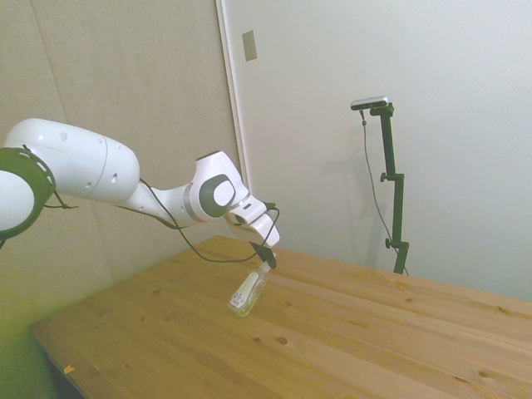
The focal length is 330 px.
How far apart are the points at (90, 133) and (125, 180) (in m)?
0.09
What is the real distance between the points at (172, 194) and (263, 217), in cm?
21.9
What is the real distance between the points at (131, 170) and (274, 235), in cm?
36.3
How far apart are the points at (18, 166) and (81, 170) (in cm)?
10.0
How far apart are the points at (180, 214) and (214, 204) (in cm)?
9.0
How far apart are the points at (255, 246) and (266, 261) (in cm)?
5.4
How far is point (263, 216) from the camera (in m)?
0.78
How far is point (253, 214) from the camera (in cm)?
76.1
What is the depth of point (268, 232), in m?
0.77
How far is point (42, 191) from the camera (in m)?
0.40
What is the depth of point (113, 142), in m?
0.53
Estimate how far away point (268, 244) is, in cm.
77.4
